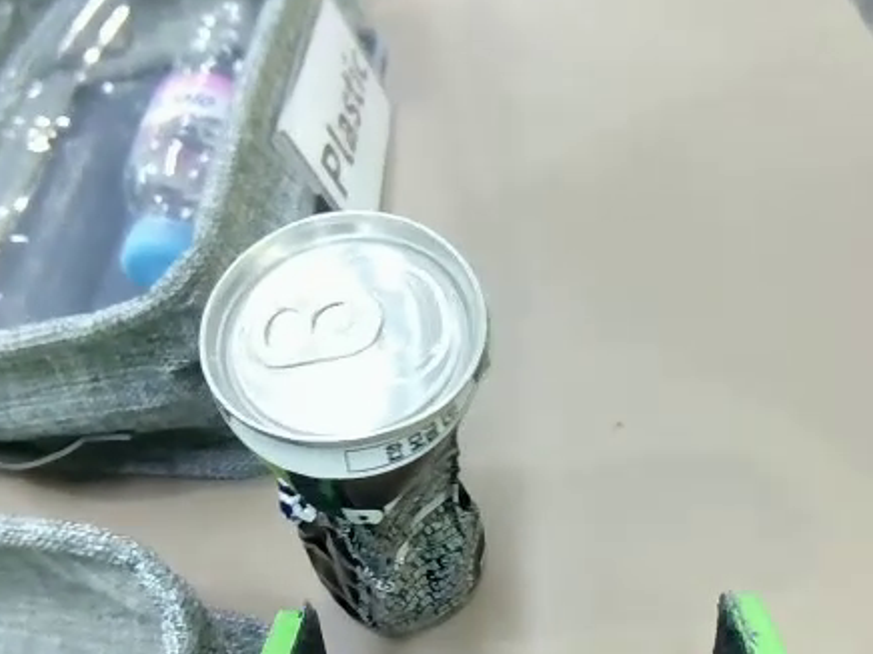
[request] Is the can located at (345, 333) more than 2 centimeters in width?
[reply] Yep.
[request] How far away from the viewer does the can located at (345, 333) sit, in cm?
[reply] About 13.0 centimeters.
